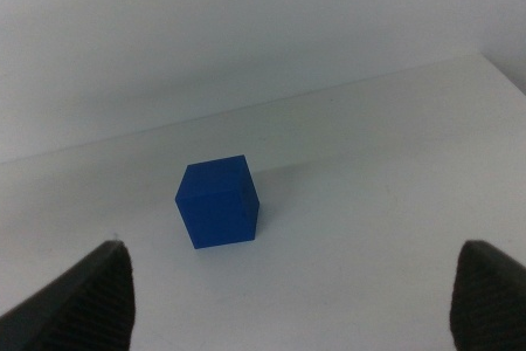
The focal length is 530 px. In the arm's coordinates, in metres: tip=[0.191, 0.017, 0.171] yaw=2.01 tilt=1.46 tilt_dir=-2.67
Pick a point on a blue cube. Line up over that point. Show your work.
Blue cube: pixel (217, 201)
Going straight down, the gripper lands: below the picture
Offset right in the picture ~ -0.074 m
Offset up in the picture ~ 0.242 m
Picture right, in the arm's axes = (cos(yaw), sin(yaw)) = (cos(2.01), sin(2.01)) = (-0.425, 0.905)
Picture up, in the arm's axes = (-sin(yaw), cos(yaw)) = (-0.905, -0.425)
Move = offset right * picture right + offset up * picture up = -0.074 * (-0.425, 0.905) + 0.242 * (-0.905, -0.425) = (-0.188, -0.170) m
Goal = tip + move = (0.191, 0.017) + (-0.188, -0.170) = (0.003, -0.153) m
Distance to move = sqrt((-0.188)**2 + (-0.170)**2) = 0.253 m
Lined up before the move (within 0.02 m)? 0.253 >= 0.02, so no
